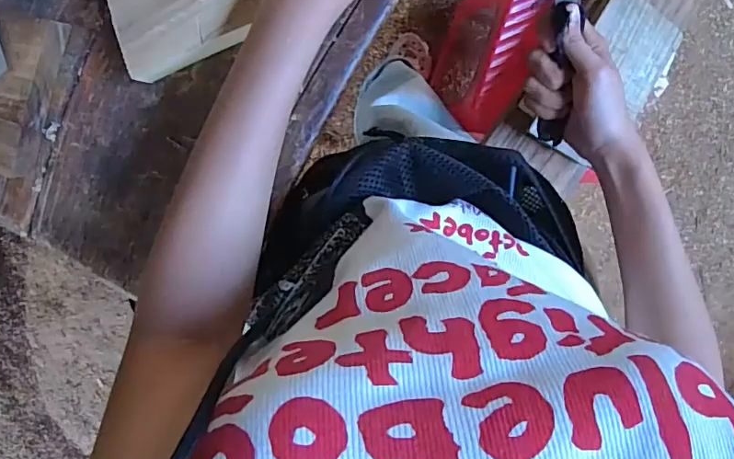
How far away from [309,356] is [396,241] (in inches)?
3.64

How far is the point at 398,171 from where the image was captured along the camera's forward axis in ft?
1.241

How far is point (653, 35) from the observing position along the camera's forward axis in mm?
669

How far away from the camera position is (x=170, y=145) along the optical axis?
1.238 feet

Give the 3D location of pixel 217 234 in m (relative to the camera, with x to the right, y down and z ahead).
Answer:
(-0.080, 0.002, 0.292)

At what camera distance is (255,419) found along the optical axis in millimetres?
176

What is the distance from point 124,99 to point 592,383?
0.349 meters

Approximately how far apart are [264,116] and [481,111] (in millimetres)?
566

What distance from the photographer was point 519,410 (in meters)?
0.178

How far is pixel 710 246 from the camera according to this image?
50.43 inches

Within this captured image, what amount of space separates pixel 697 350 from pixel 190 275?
0.335m

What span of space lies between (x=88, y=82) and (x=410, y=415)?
13.24 inches

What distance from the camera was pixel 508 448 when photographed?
0.550 feet

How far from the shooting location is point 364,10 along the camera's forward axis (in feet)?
1.193

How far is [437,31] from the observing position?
4.067 feet

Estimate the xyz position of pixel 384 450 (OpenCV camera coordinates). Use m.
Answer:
(0.004, 0.069, 0.168)

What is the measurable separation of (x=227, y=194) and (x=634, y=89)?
1.989 feet

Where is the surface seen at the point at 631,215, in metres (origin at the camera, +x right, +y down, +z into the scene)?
(0.186, -0.011, 0.367)
